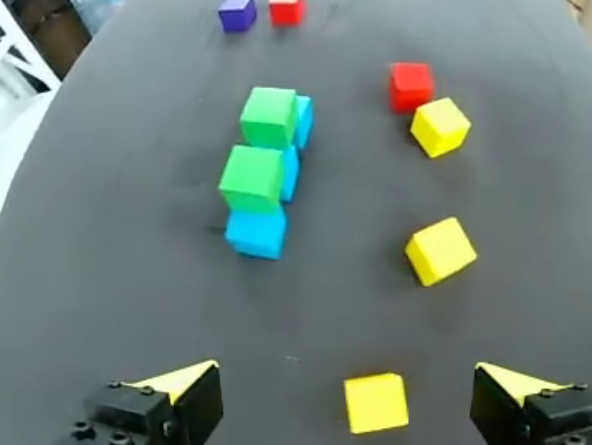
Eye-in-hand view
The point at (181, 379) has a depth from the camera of 92 millimeters.
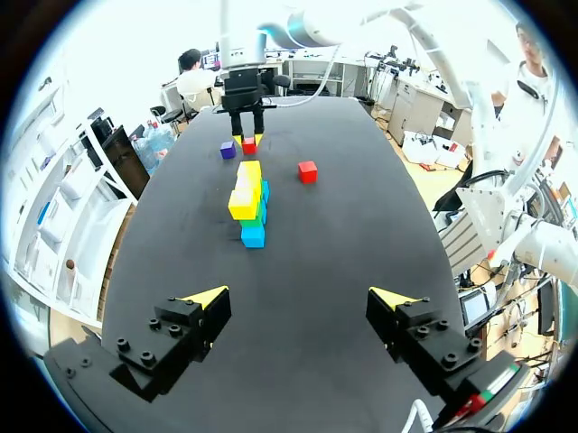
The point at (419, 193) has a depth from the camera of 365 millimeters.
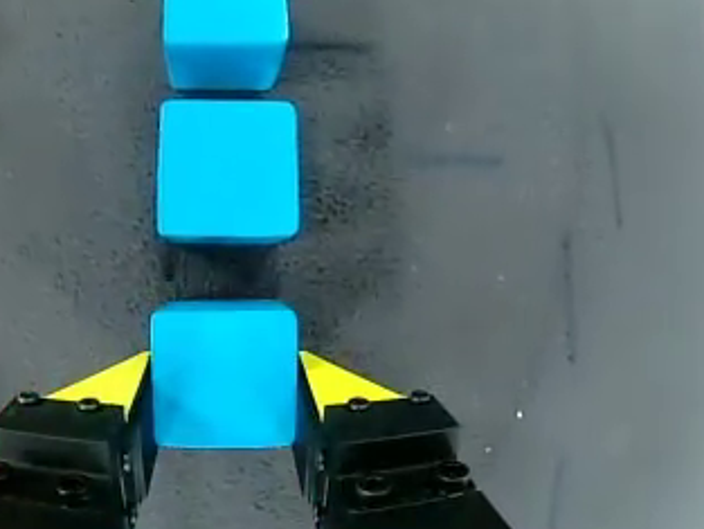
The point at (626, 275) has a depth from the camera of 154 millimeters.
